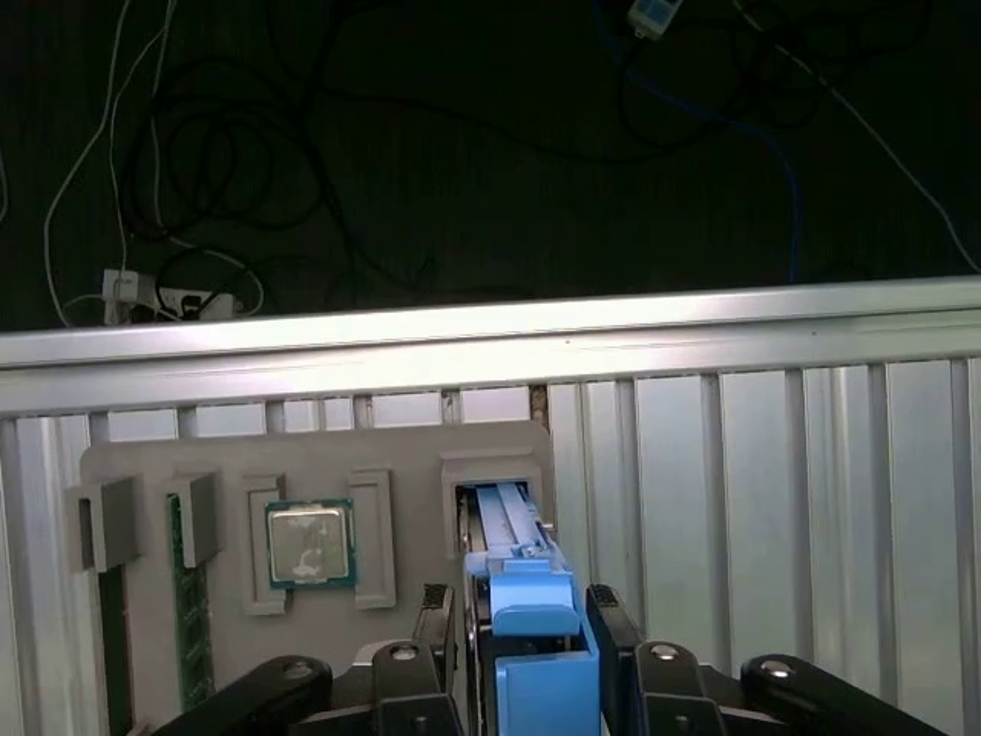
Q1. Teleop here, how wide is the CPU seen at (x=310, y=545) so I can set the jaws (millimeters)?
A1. About 37 millimeters

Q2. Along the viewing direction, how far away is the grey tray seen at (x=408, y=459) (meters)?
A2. About 0.269 meters

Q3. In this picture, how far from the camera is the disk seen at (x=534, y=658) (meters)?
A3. About 0.118 meters

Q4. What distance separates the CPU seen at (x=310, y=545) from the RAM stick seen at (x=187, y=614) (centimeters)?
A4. About 5.8 centimeters

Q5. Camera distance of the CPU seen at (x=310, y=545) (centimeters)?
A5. About 25.6 centimeters

